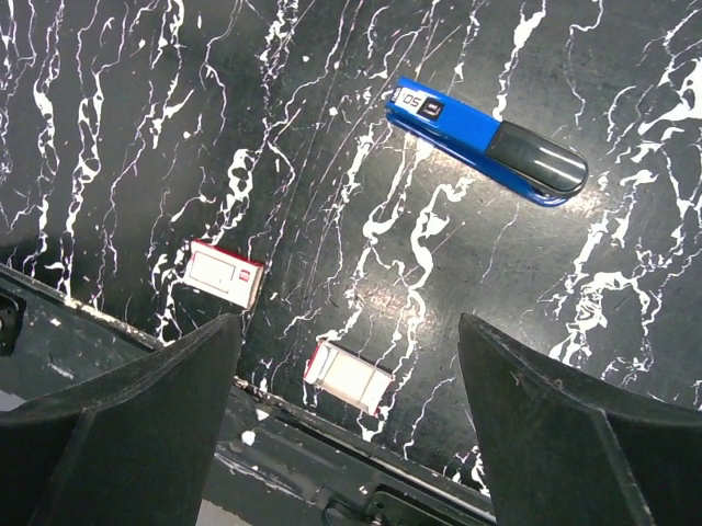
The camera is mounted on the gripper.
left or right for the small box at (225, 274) It's left for the small box at (225, 274).
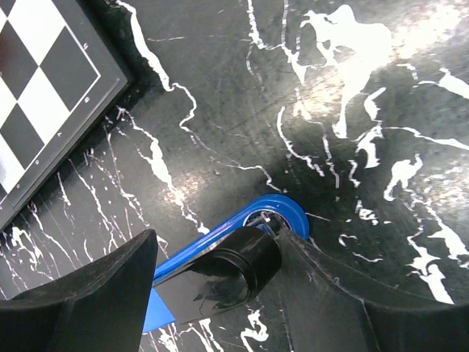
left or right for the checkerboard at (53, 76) It's left for the checkerboard at (53, 76).
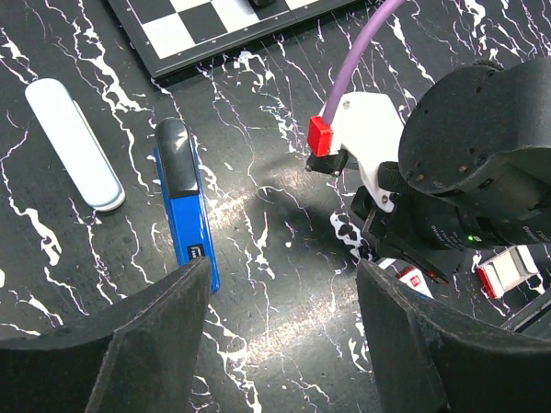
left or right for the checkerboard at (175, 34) It's left for the checkerboard at (175, 34).
